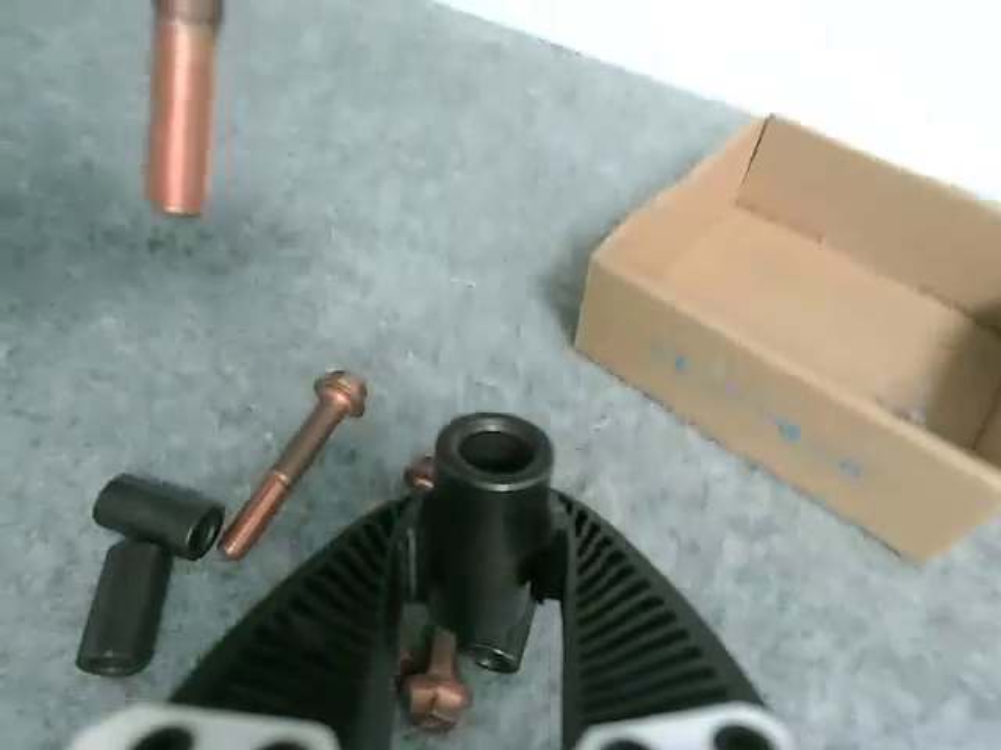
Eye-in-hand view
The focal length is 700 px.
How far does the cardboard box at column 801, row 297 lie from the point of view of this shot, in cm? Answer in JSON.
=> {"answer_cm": 33.3}
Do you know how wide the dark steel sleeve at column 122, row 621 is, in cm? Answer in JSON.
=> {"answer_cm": 1.9}
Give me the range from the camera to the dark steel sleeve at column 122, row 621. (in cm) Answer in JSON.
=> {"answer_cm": 20.0}
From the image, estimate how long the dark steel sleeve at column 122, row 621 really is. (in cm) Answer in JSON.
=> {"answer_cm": 3.8}
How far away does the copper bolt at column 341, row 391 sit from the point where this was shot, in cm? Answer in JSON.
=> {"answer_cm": 26.0}
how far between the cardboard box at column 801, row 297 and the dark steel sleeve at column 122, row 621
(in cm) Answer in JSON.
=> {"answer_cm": 29.8}
